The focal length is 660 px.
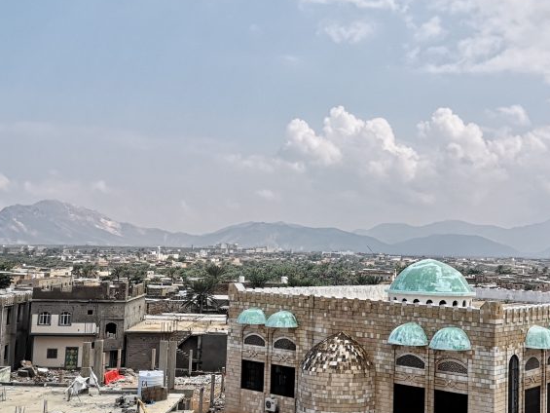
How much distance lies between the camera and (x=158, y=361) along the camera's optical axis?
182 ft

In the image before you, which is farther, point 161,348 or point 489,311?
point 161,348

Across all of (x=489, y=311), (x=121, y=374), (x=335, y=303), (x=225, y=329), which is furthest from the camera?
(x=225, y=329)

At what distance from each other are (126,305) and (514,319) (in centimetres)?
3453

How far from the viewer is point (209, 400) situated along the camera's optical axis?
43974mm

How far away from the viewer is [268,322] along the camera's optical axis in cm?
3617

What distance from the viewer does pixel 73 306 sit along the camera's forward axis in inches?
2162

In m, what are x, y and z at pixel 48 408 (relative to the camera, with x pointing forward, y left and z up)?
(26.72, 8.61, -7.75)

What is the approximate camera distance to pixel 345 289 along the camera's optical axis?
141 feet

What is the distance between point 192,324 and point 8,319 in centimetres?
1473

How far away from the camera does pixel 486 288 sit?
47.0m

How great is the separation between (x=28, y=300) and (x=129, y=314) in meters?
7.92

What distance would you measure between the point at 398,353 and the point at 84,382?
555 inches

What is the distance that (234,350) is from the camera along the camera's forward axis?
1513 inches

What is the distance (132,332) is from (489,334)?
34200 millimetres

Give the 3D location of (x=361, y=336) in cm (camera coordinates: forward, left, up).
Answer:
(3290, -434, -647)

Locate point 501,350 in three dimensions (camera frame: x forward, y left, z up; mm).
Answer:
(28340, -9912, -6299)

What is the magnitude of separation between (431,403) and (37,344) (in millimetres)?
36344

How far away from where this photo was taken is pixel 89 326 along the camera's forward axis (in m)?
54.7

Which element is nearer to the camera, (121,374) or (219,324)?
(121,374)

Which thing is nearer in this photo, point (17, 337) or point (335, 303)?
point (335, 303)

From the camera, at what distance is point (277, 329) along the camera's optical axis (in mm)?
36501

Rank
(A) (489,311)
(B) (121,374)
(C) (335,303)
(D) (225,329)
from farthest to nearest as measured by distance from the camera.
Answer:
(D) (225,329) → (B) (121,374) → (C) (335,303) → (A) (489,311)
